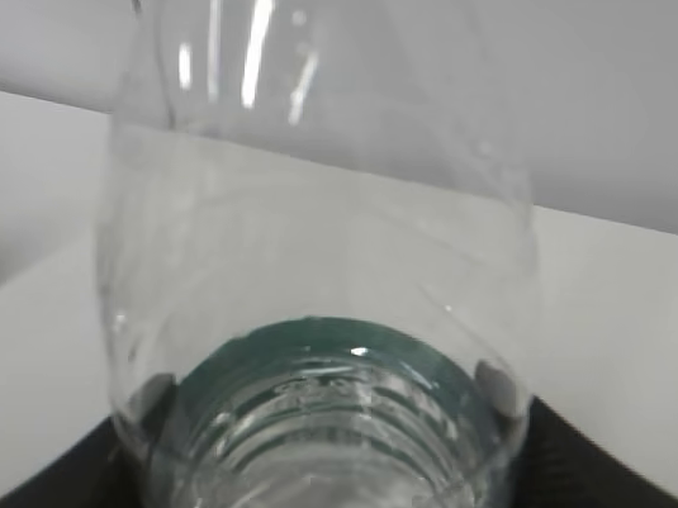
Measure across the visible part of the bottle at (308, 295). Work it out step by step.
Physical size ≈ 19.5 cm
Endpoints: (102, 295), (534, 295)
Size in the image = 534 − 102 = 432 px
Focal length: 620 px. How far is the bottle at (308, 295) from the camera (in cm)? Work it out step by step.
Depth = focal length × physical size / size in the image = 620 × 19.5 / 432 = 28.0 cm
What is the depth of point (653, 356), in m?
0.217
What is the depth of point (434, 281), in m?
0.272
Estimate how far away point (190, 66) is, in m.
0.394
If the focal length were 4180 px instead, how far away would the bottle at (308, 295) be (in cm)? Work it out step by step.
Depth = focal length × physical size / size in the image = 4180 × 19.5 / 432 = 188.7 cm
